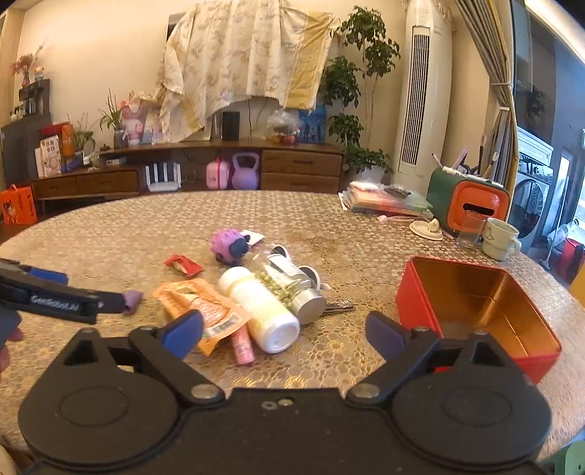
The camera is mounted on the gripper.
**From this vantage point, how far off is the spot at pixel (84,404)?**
0.04 m

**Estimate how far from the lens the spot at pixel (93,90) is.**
1.49 m

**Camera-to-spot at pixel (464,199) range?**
0.52 m

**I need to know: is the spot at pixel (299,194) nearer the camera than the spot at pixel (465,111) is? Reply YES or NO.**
YES

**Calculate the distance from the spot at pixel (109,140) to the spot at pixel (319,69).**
1.65 m

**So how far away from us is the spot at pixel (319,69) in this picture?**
1.51 m

